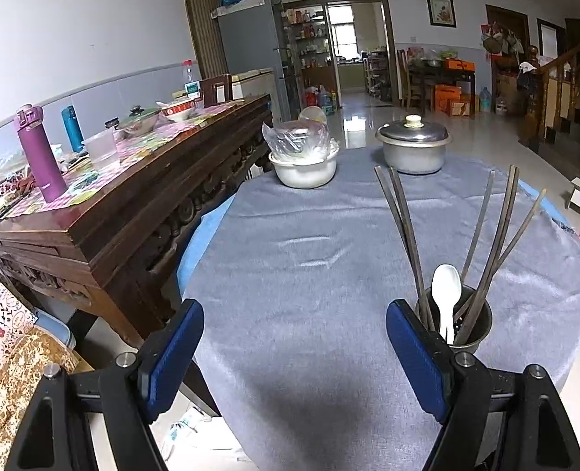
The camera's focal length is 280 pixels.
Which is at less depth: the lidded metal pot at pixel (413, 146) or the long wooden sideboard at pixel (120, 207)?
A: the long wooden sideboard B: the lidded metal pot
A
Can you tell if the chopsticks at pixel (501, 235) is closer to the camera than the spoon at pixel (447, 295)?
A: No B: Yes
B
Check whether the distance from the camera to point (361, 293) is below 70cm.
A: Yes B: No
A
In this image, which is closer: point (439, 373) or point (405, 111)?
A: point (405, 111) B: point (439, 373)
B
